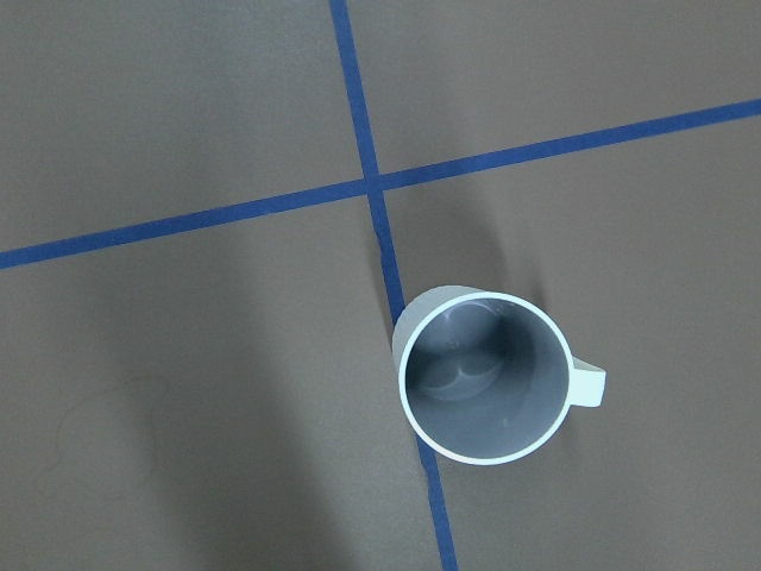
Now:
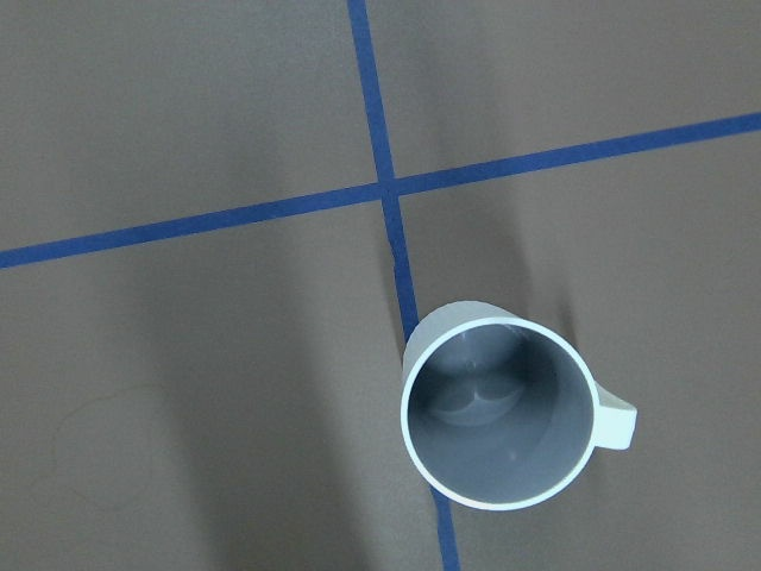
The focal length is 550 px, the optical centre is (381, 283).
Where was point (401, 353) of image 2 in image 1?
[390, 336]
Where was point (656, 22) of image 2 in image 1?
[608, 29]
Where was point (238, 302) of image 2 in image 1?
[235, 294]
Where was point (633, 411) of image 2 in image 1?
[602, 373]
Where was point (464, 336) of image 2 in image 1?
[447, 316]
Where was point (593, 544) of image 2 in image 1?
[570, 503]
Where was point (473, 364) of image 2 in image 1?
[456, 343]
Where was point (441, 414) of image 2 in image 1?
[429, 391]
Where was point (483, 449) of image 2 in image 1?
[470, 418]
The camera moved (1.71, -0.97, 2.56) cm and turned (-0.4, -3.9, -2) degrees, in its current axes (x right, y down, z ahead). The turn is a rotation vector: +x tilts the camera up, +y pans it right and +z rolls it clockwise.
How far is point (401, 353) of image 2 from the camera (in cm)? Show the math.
In image 1: (390, 336)
Lens distortion: small
Without the rotation = (390, 336) rotated by (0.4, 3.9, 2) degrees = (426, 333)
Shift in x = 426 - 401 = 25 px
Pixels from centre = 426 - 381 = 45 px
Depth = (focal length * move right - pixels from centre * move ahead) / shift = (550 * 1.71 - 45 * 2.56) / 25 = (940.5 - 115.2) / 25 = 825.3 / 25 = 33.0 cm
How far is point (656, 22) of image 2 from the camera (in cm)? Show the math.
In image 1: (608, 29)
Lens distortion: small
Without the rotation = (608, 29) rotated by (0.4, 3.9, 2) degrees = (663, 25)
Shift in x = 663 - 656 = 7 px, too small to triangulate
Estimated depth ~ 31.2 cm
